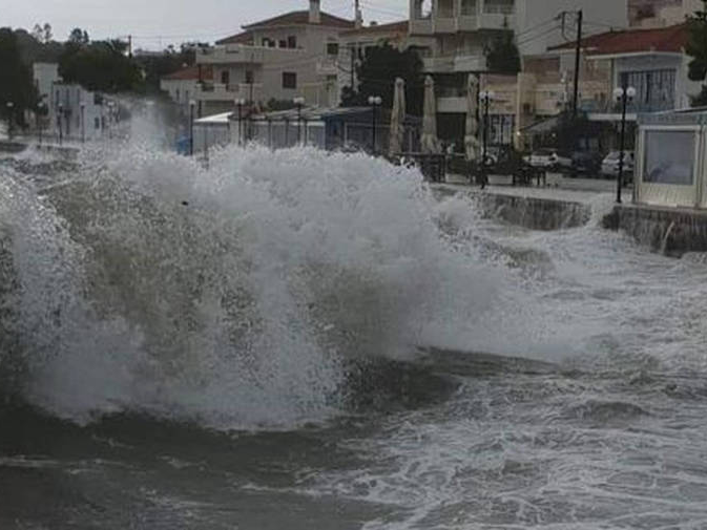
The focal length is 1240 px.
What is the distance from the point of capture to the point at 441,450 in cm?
907

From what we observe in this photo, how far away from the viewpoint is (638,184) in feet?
84.9

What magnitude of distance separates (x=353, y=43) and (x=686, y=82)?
29.1 meters

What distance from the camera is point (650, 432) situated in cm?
972

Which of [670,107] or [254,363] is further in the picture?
[670,107]

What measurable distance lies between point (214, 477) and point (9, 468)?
53.0 inches

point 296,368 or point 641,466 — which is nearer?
point 641,466

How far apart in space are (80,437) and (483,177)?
2692 centimetres

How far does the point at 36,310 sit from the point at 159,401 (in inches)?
48.0

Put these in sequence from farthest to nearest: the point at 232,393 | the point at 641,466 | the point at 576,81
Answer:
the point at 576,81 → the point at 232,393 → the point at 641,466

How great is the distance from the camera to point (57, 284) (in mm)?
9771

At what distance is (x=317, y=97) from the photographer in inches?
2964

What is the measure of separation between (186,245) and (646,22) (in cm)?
5268

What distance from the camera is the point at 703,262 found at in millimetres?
21326

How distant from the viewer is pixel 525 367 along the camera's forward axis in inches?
494

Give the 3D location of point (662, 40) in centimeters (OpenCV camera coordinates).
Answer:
(1217, -886, 4903)

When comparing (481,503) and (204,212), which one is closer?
(481,503)

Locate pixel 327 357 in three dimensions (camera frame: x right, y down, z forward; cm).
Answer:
(-24, 85, 1146)

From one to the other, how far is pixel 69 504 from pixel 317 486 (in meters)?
1.64

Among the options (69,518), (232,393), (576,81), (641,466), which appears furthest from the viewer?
(576,81)

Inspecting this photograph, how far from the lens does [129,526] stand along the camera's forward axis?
7.05m

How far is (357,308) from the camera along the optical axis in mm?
13072

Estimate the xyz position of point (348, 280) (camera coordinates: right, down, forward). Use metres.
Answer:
(-0.06, 0.17, 12.99)
